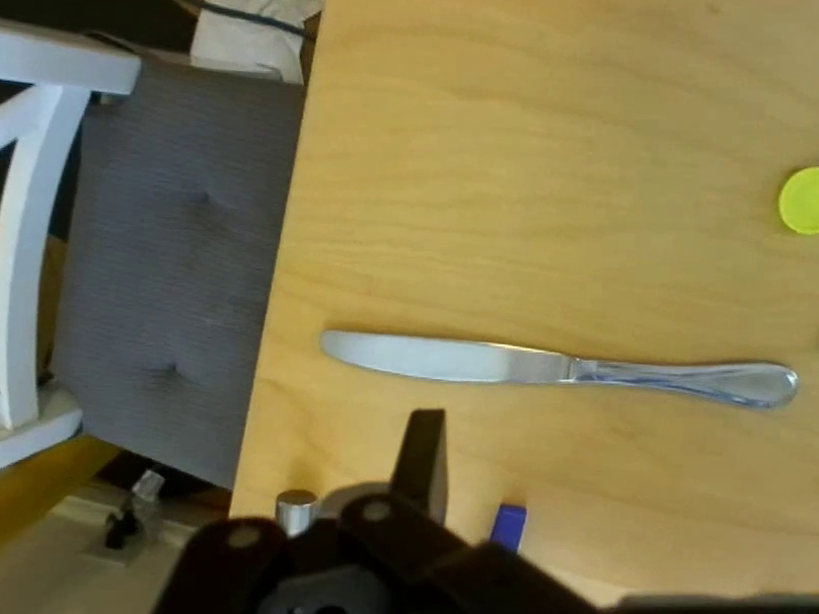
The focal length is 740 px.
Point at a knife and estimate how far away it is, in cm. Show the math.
Location: (515, 364)
Edge pixels: (324, 352), (797, 388)
Size in pixels = √((797 − 324)² + (388 − 352)²) = 474 px
Actual size ≈ 24.9 cm
Depth = focal length × actual size ÷ size in pixels = 740 × 24.9 ÷ 474 = 38.9 cm
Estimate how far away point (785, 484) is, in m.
0.41
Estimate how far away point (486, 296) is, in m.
0.38
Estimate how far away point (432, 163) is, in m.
0.36
